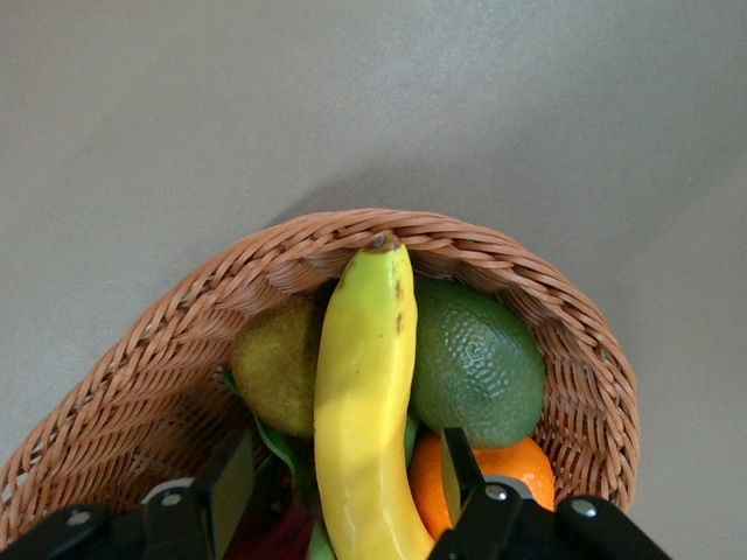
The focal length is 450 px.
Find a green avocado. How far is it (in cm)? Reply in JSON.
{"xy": [472, 363], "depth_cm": 18.1}
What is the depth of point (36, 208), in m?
0.235
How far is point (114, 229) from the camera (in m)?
0.239
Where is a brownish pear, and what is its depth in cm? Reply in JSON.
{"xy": [280, 368], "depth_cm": 19.6}
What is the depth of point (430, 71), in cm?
22.8
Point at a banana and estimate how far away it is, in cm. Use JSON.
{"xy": [368, 397], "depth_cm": 16.7}
